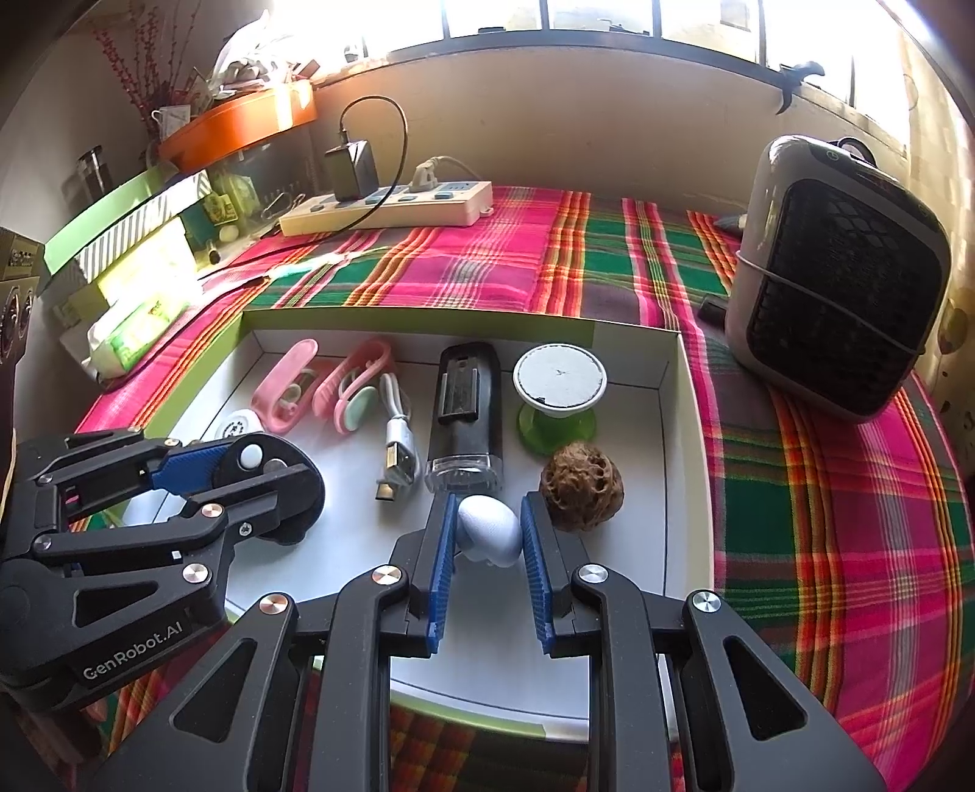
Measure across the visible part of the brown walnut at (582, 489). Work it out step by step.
Actual size ≈ 2.8 cm
Edge pixels: (565, 445), (597, 526)
Size in the image = √((597 - 565)² + (526 - 445)²) = 87 px
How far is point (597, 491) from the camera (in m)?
0.109
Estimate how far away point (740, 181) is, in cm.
32.4
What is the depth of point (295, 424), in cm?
17.0
